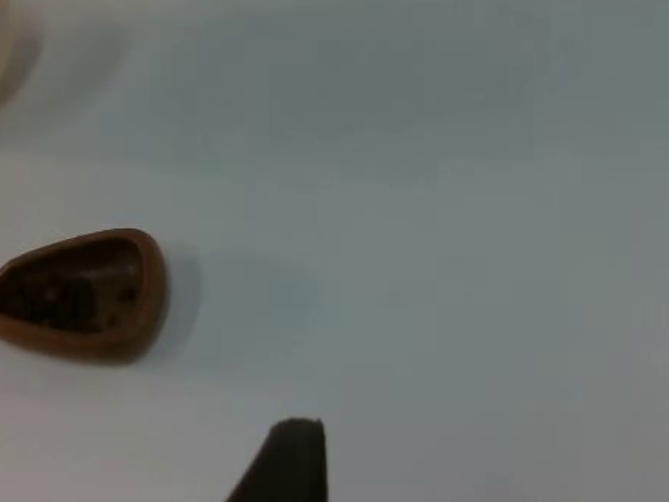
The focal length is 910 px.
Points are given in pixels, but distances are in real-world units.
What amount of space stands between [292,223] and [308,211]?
0.041 feet

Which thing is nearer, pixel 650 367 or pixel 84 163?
pixel 650 367

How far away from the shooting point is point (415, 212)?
0.511 m

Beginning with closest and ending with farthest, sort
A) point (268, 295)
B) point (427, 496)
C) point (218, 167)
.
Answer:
point (427, 496) < point (268, 295) < point (218, 167)

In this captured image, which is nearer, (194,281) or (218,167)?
(194,281)

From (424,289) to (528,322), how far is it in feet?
0.183

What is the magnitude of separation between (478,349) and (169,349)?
0.155 m

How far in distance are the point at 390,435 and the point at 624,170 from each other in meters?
0.213

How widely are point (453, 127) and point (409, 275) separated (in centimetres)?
11.6

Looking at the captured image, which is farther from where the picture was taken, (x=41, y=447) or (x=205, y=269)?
(x=205, y=269)

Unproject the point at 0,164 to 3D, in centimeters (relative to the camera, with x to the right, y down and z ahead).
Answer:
(-20.0, -5.2, 56.1)

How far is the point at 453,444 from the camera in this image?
16.55 inches

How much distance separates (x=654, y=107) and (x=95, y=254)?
336 mm

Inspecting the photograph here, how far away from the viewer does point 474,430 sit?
42.4 cm

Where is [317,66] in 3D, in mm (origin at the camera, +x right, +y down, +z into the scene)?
(-11, -121, 597)

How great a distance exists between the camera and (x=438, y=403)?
43.4 centimetres

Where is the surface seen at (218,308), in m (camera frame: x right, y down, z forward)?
(-0.060, 0.030, 0.480)

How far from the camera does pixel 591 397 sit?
0.429 meters

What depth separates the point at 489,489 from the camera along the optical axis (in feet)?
1.331

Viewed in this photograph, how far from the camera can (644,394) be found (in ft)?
1.403

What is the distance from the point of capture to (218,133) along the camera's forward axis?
1.851 feet

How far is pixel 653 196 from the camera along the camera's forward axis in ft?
1.655

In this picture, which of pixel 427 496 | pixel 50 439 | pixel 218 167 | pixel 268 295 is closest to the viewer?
pixel 427 496
